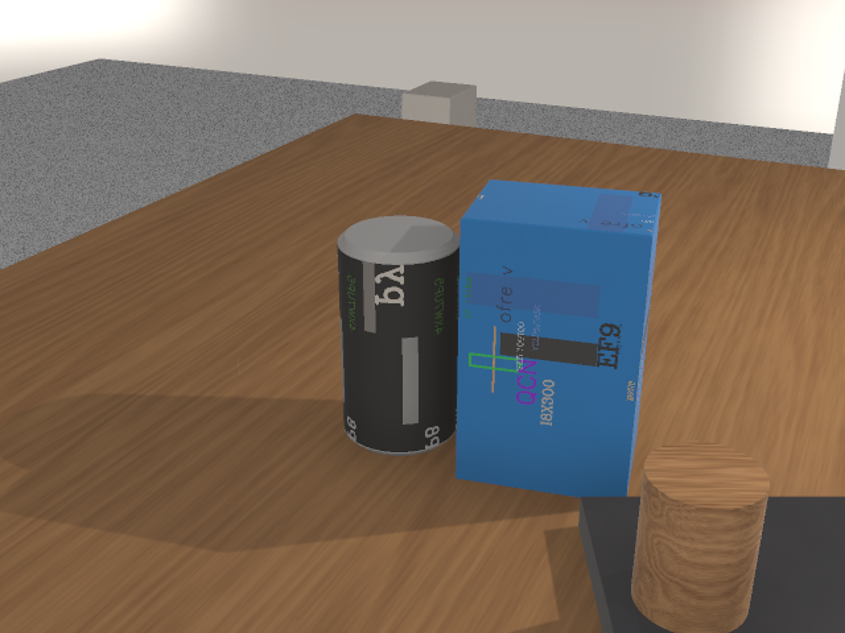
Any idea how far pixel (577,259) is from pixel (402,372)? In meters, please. 0.120
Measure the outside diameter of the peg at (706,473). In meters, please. 0.049
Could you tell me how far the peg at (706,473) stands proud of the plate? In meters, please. 0.063
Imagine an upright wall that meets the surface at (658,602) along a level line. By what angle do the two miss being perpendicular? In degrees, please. 90
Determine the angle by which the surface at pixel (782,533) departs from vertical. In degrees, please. 90
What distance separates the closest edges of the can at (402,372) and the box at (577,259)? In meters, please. 0.010
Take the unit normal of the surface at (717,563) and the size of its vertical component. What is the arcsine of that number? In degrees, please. 0
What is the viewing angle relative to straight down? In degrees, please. 65
